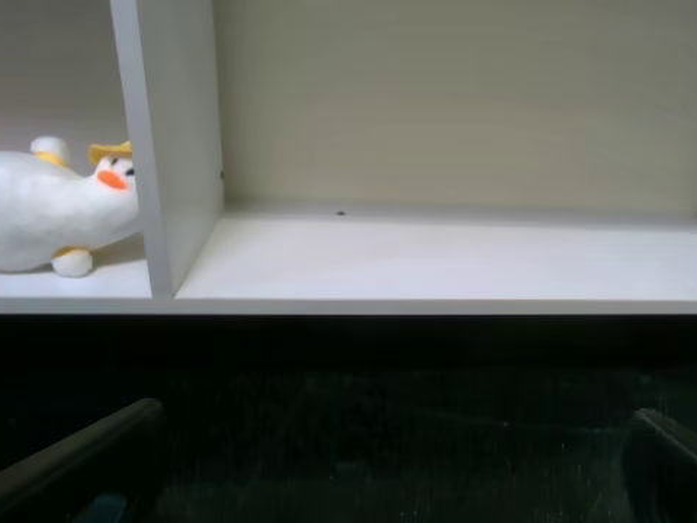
[request] What's the remaining forward stroke to the white duck? Tell me briefly.
[reply] 194mm in the pointing direction.
[request] quick check: the white duck left or right of the tool tip
Tell me briefly.
[reply] Left.
